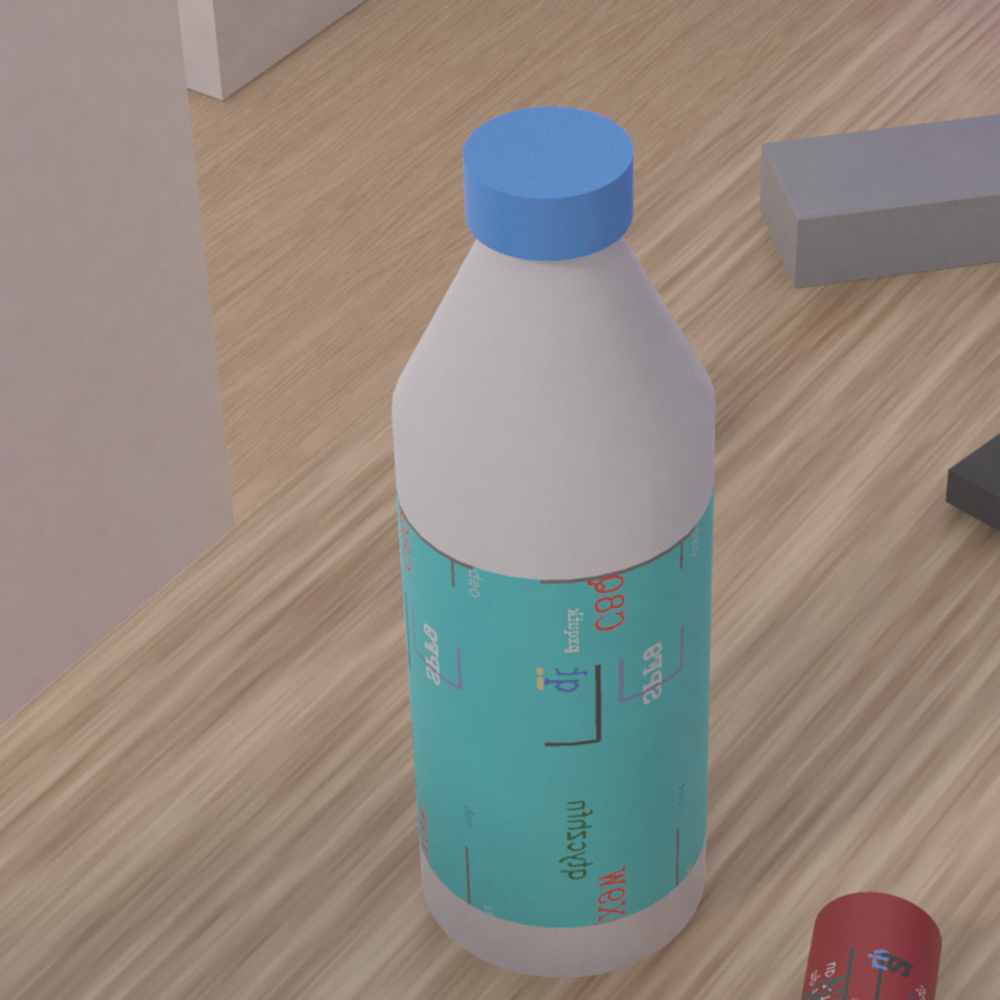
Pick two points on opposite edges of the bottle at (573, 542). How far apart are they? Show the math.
True size ≈ 5.9 cm
Edges: (400, 542), (712, 542)
Size in pixels = 712 - 400 = 312 px
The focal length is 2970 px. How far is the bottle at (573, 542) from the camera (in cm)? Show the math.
Depth = focal length × true size / size in pixels = 2970 × 5.9 / 312 = 56.2 cm
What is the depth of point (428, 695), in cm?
58.1
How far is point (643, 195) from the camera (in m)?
0.838
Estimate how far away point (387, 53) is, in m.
2.549
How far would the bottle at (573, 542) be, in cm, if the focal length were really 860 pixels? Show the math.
Depth = focal length × true size / size in pixels = 860 × 5.9 / 312 = 16.3 cm
